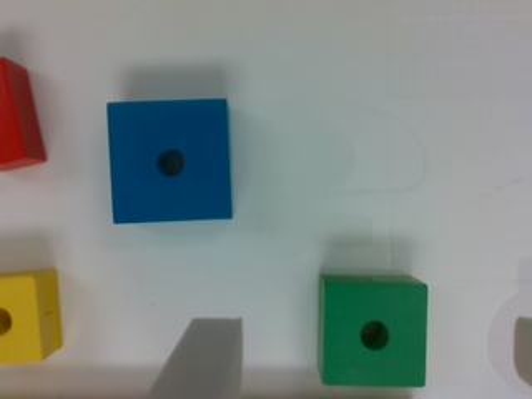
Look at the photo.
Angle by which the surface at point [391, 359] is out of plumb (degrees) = 88
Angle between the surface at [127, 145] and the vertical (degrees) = 89
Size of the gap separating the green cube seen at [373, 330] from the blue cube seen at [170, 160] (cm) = 6.4
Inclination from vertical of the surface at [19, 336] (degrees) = 86
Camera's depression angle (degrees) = 89
